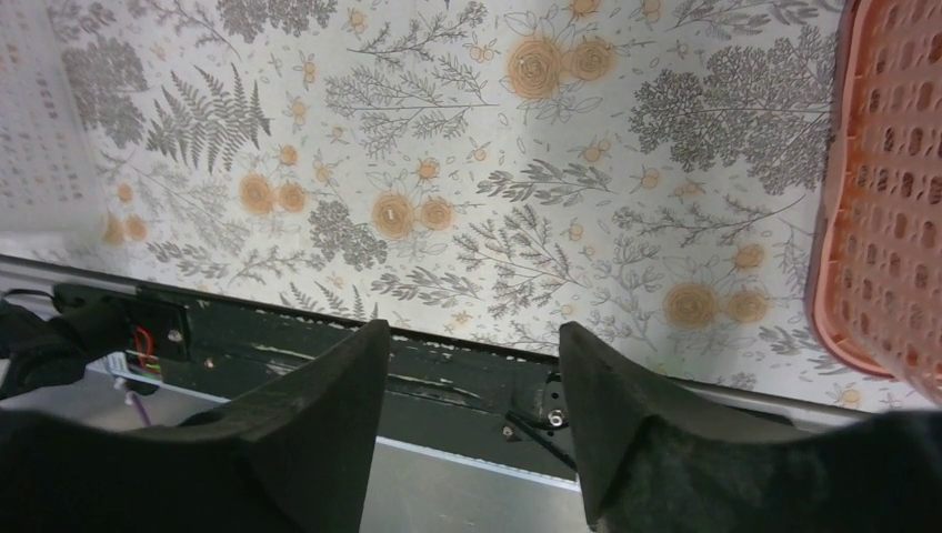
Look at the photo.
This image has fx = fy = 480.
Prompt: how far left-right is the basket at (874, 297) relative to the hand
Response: Right by 23.8 cm

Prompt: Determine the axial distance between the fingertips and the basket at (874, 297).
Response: 8.8 cm

